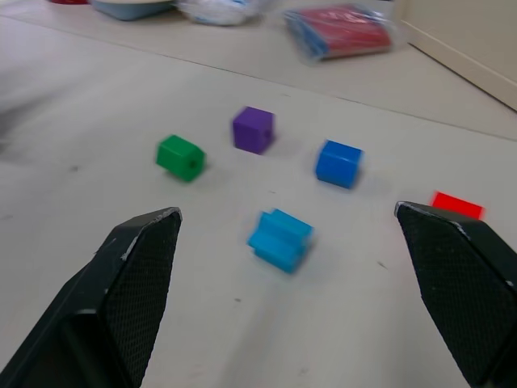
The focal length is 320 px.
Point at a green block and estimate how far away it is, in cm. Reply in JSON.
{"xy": [180, 157], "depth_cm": 24.6}
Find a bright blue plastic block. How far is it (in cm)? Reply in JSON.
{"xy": [280, 238], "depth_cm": 19.3}
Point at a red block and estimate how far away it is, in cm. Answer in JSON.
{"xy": [451, 202], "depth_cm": 19.5}
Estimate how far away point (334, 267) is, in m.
0.198
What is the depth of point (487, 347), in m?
0.063
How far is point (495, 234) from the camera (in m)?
0.068
